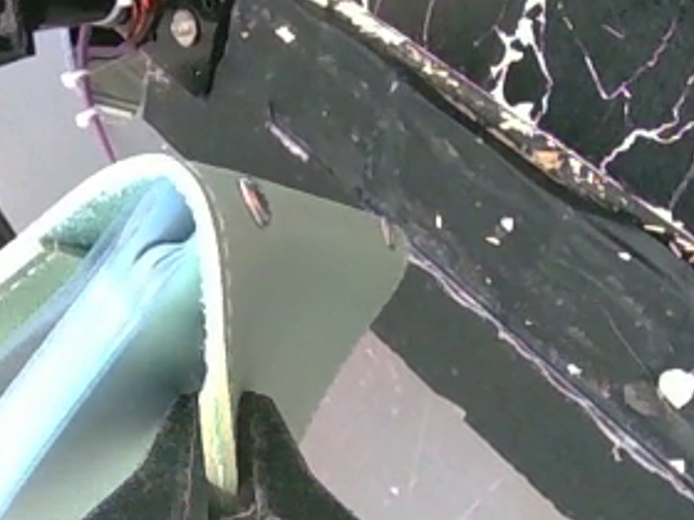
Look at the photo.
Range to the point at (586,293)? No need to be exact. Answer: 39 cm
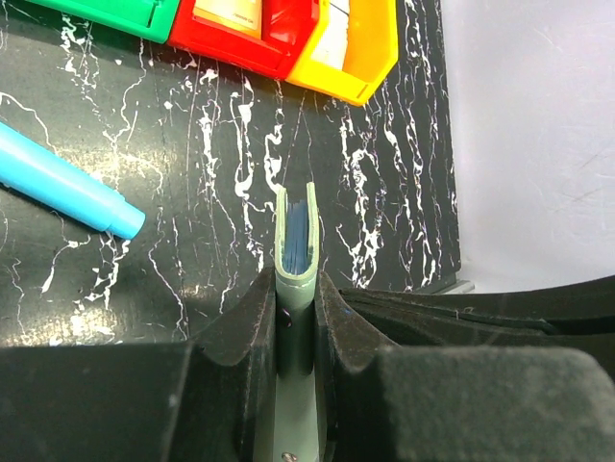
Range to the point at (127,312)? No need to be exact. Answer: 31 cm
